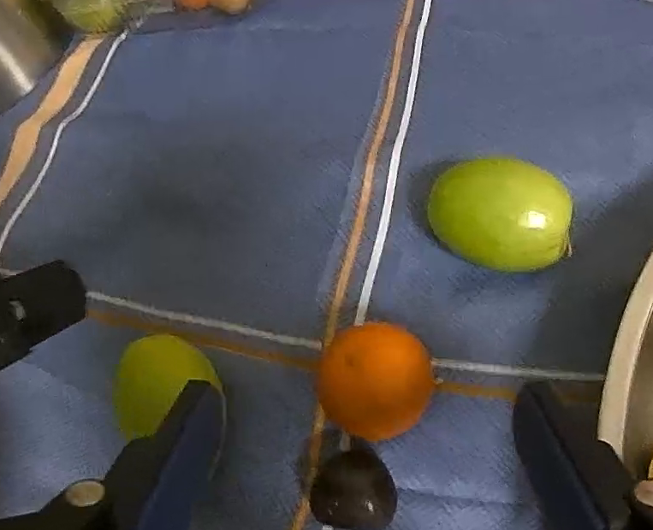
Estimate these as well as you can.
[request] Of the spot at (329,371) and the spot at (218,140), which lies nearer to the camera?
[reply] The spot at (329,371)
[request] Is it the case that the spot at (511,325) is closer to the camera than the spot at (131,208)?
[reply] Yes
[request] What's the extra depth of the spot at (254,270) beyond the spot at (458,479)? Roughly is fine.
[reply] 5 cm
[request] Report the depth value at the spot at (495,341). Roughly is fine.
[reply] 17 cm
[request] What is the distance between the spot at (458,479) and the spot at (131,208), measured point to point? Roughly is fine.
[reply] 18 cm
